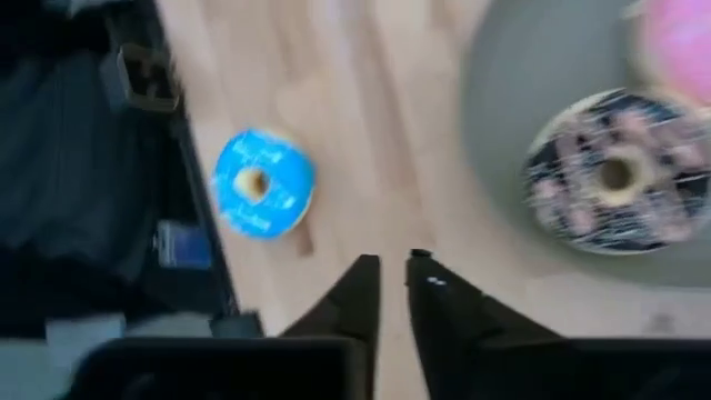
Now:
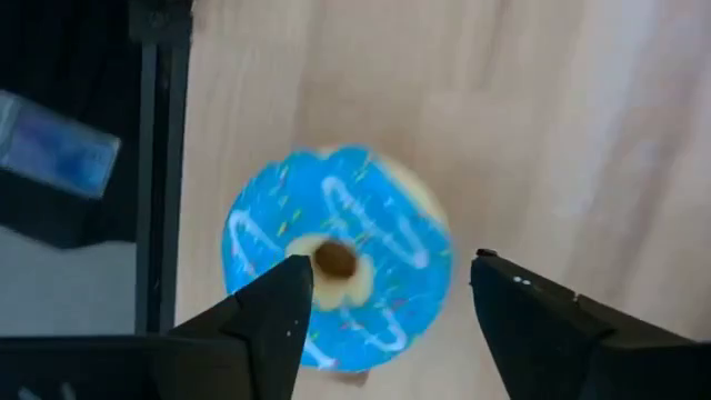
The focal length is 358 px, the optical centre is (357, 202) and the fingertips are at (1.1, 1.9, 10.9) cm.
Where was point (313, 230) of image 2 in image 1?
[241, 166]
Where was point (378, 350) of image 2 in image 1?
[283, 210]
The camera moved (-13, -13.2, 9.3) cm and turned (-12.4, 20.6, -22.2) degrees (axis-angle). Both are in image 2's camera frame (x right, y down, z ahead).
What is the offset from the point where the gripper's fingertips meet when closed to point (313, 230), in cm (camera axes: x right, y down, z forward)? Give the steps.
Same point in image 1: (241, 166)
Lens distortion: small
Corrected for the turn = (241, 166) rotated by (12.4, -20.6, 22.2) degrees = (109, -15)
Disparity in y = -15 - 230 = -245 px
Pixels from centre = -15 - 202 = -217 px
Depth = (focal length * move down - pixels from centre * move ahead) / disparity = (358 * (-13.2) - (-217) * 9.3) / (-245) = (-4725.6 - (-2018.1)) / (-245) = -2707.5 / (-245) = 11.1 cm
Right of the camera = (x - centre x) * depth / focal length = (313 - 357) * 11.1 / 358 = -1.4 cm
Down from the camera = (y - centre y) * depth / focal length = (230 - 202) * 11.1 / 358 = 0.9 cm
From the fingertips = (right, down, depth) - fingertips = (-1.4, 0.9, 11.1) - (1.1, 1.9, 10.9) = (-2.5, -1.0, 0.2) cm
Would closing now pinch that exact spot? maybe
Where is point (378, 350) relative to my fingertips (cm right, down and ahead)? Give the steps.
Same point in image 1: (283, 210)
Lens distortion: small
Corrected for the turn = (283, 210) rotated by (12.4, -20.6, 22.2) degrees = (149, 65)
Disparity in y = 65 - 350 = -285 px
Pixels from centre = 65 - 202 = -137 px
Depth = (focal length * move down - pixels from centre * move ahead) / disparity = (358 * (-13.2) - (-137) * 9.3) / (-285) = (-4725.6 - (-1274.1)) / (-285) = -3451.5 / (-285) = 12.1 cm
Right of the camera = (x - centre x) * depth / focal length = (378 - 357) * 12.1 / 358 = 0.7 cm
Down from the camera = (y - centre y) * depth / focal length = (350 - 202) * 12.1 / 358 = 5.0 cm
From the fingertips = (right, down, depth) - fingertips = (0.7, 5.0, 12.1) - (1.1, 1.9, 10.9) = (-0.4, 3.1, 1.2) cm
Would closing now pinch that exact spot? no
